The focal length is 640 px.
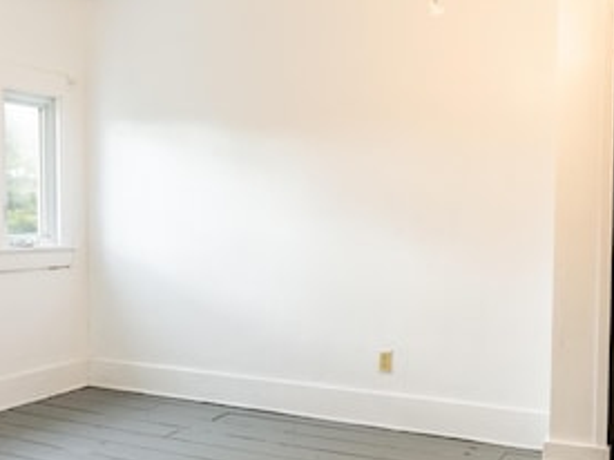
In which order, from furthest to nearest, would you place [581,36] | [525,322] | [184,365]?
[184,365] > [525,322] > [581,36]

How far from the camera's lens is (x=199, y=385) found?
405 cm

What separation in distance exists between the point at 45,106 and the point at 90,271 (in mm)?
1066

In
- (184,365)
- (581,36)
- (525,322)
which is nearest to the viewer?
(581,36)

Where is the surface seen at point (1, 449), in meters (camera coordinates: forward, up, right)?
(3.34, -1.04, -1.39)

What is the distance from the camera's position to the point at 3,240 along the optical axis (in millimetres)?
4070

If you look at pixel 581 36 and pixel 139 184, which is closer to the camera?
pixel 581 36

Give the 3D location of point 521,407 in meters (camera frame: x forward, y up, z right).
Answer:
(3.02, -0.88, 1.07)

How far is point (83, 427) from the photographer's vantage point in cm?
363

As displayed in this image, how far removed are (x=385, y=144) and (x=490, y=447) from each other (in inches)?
64.7

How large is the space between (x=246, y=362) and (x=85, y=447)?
3.10ft

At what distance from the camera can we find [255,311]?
3.86 m

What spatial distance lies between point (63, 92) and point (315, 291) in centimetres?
206

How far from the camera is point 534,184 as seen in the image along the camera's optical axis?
2.98 meters

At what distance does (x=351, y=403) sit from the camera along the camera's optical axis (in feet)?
11.5

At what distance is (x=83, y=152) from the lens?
4480 mm

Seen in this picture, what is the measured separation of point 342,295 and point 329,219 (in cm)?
43

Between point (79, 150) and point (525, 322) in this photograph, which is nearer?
point (525, 322)

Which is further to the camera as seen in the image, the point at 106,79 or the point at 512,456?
the point at 106,79

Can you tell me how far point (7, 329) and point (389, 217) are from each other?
231cm

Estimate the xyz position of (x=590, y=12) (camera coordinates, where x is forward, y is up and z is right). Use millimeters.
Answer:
(2499, 900, 1174)

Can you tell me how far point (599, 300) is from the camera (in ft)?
8.14

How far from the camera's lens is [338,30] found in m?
3.55
